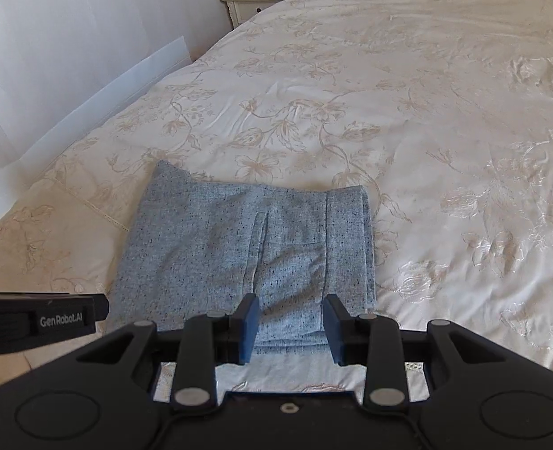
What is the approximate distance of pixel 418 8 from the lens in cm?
87.1

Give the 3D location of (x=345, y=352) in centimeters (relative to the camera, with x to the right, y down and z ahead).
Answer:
(2.1, 4.0, 9.5)

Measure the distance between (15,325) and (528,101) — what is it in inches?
32.01

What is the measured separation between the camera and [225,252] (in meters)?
0.36

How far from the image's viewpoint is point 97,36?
1.11 meters

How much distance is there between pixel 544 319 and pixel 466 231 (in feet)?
0.51

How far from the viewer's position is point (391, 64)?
2.097 ft

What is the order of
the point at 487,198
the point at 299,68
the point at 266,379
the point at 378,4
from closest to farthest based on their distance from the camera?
the point at 266,379
the point at 487,198
the point at 299,68
the point at 378,4

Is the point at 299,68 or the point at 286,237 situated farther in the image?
the point at 299,68

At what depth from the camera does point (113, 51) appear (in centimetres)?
120.9

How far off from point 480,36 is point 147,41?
141.1 cm

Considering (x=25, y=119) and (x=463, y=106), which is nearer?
(x=463, y=106)

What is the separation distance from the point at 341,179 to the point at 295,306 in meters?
0.21

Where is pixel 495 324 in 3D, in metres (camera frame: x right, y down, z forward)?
(0.246, 0.112, 0.298)

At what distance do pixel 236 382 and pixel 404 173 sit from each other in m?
0.35

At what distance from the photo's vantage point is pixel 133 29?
124.4 centimetres

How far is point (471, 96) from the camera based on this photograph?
537mm

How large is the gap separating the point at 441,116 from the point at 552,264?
0.32m

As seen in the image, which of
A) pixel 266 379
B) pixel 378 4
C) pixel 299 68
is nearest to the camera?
pixel 266 379

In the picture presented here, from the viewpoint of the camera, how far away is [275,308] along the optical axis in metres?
0.32

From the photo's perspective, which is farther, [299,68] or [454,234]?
[299,68]

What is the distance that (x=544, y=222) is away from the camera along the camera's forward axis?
0.35 meters

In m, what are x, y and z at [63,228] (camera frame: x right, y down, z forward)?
(-0.347, 0.005, 0.455)
